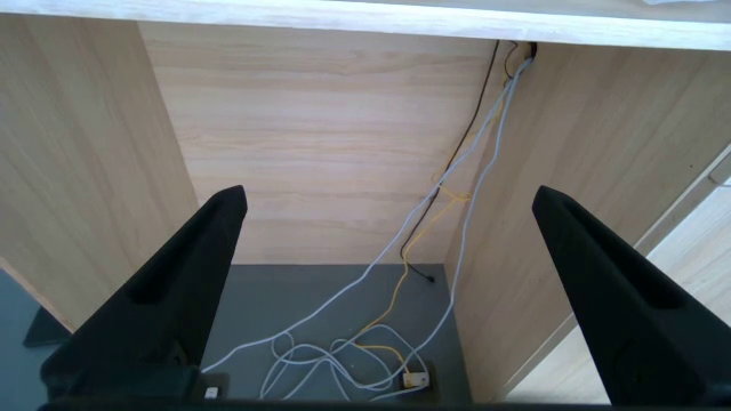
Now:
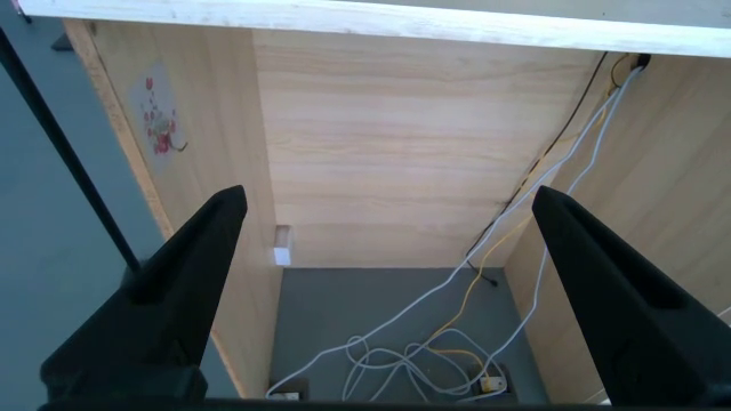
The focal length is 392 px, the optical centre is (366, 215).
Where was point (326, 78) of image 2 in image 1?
[221, 72]
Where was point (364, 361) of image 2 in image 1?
[288, 356]
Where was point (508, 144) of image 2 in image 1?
[420, 138]
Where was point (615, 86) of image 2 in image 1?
[508, 77]
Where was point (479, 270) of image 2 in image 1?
[412, 266]
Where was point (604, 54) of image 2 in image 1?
[496, 44]
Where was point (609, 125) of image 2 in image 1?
[510, 117]
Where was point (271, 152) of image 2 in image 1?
[183, 146]
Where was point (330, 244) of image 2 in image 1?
[262, 239]
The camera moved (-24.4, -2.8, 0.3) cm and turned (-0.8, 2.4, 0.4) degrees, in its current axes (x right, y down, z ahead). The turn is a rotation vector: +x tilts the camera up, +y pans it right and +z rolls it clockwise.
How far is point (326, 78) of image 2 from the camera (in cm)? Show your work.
Match in image 1: (221, 72)
Lens distortion: small
With the camera's turn undone = (221, 72) rotated by (0.8, -2.4, -0.4) degrees = (200, 64)
Shift in x = 200 − 326 = -126 px
Pixels from centre = 200 − 366 = -166 px
Depth = (focal length × move right − pixels from centre × move ahead) / shift = (392 × (-24.4) − (-166) × 0.3) / (-126) = (-9564.8 − (-49.8)) / (-126) = -9515 / (-126) = 75.5 cm
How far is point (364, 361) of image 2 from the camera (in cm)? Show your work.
Match in image 1: (288, 356)
Lens distortion: small
With the camera's turn undone = (288, 356) rotated by (0.8, -2.4, -0.4) degrees = (272, 352)
Shift in x = 272 − 364 = -92 px
Pixels from centre = 272 − 366 = -94 px
Depth = (focal length × move right − pixels from centre × move ahead) / shift = (392 × (-24.4) − (-94) × 0.3) / (-92) = (-9564.8 − (-28.2)) / (-92) = -9536.6 / (-92) = 103.7 cm
